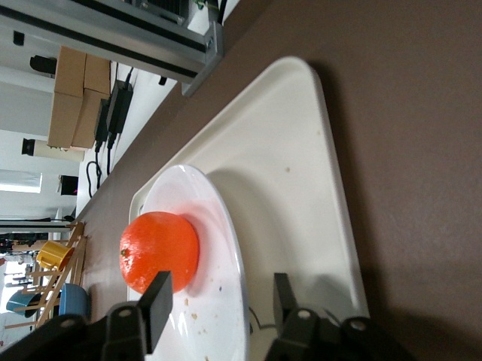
| the plate at (208,323) side relative to gripper (left/right) | left |
| three-part gripper move to the orange at (160,242) | 2.1 inches left, then 0.2 inches up, then 2.7 inches forward |
| in-hand camera vertical offset from the tool axis to the plate at (208,323) | 2.3 inches down |
